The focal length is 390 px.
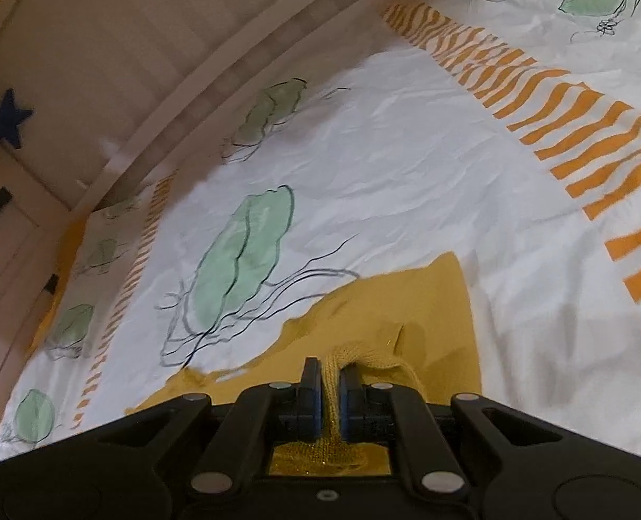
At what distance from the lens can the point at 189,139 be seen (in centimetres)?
118.4

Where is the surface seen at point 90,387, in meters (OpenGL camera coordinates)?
(-0.451, -0.243, -0.644)

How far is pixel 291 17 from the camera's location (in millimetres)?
962

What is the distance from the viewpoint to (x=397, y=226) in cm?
33.0

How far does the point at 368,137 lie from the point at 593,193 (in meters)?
0.326

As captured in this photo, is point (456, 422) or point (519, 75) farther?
point (519, 75)

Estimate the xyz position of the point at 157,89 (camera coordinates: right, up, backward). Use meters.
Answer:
(-0.528, 0.555, -1.109)

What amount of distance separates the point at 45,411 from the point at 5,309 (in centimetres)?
53.4

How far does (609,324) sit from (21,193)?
5.550 ft

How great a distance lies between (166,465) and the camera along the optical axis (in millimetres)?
60

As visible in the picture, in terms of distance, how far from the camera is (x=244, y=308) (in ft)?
1.407

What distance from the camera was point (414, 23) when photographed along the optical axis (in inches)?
26.91

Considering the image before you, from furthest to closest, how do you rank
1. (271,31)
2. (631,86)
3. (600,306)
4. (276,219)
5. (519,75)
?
(271,31), (276,219), (519,75), (631,86), (600,306)

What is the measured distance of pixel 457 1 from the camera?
1.972ft

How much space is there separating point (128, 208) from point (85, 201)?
286 millimetres

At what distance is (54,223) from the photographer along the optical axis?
4.182ft

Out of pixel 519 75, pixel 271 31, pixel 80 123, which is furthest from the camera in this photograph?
pixel 80 123

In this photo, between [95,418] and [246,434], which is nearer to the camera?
[246,434]

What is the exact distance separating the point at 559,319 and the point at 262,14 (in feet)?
3.593

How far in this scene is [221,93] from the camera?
3.687ft

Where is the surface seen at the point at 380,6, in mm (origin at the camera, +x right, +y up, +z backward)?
(150, 657, -851)

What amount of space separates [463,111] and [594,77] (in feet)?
0.492

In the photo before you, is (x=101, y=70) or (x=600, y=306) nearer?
(x=600, y=306)
